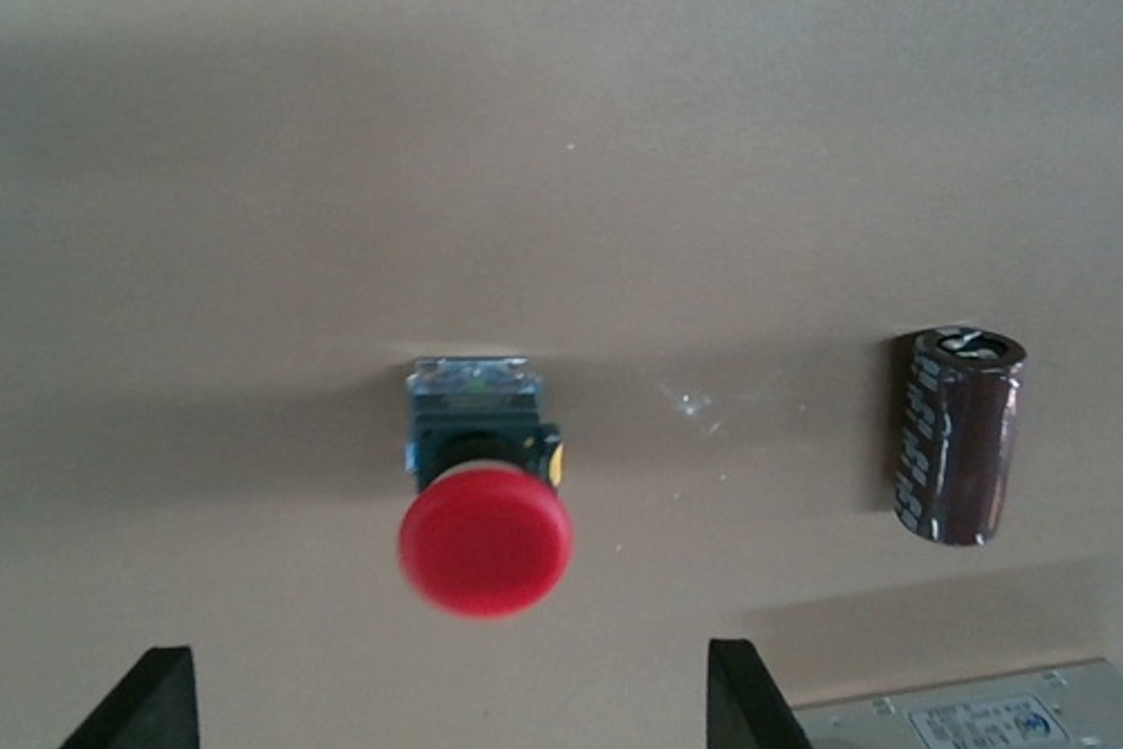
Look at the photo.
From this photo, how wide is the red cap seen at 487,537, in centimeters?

3.7

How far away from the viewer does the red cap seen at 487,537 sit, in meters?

0.188

